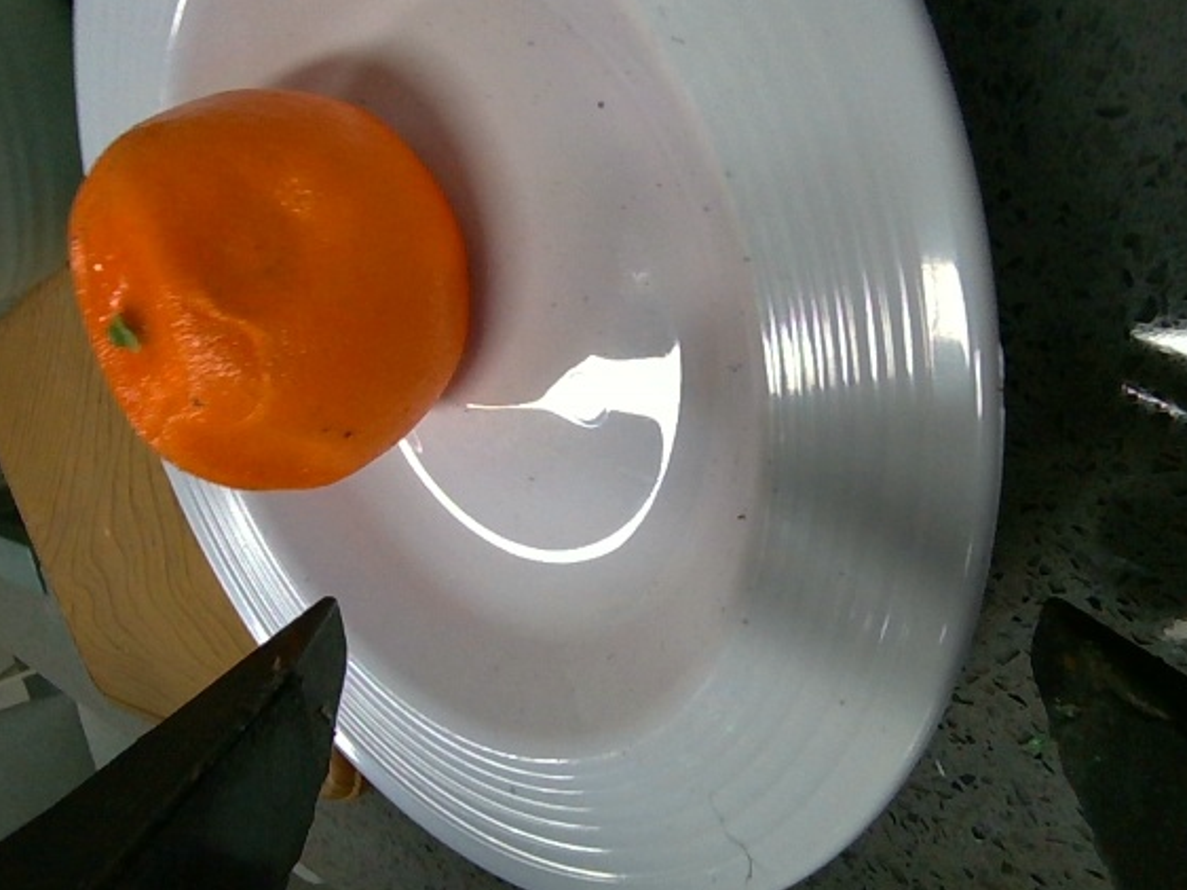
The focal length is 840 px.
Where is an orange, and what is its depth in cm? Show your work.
Pixel: (265, 290)
Endpoints: (192, 104), (358, 470)
Size in pixels = √((358 − 192)² + (470 − 104)²) = 402 px
Physical size ≈ 6.9 cm
Distance = focal length × physical size ÷ size in pixels = 840 × 6.9 ÷ 402 = 14.4 cm
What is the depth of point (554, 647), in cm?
17.5
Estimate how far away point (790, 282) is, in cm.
9.3
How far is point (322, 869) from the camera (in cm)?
36.8
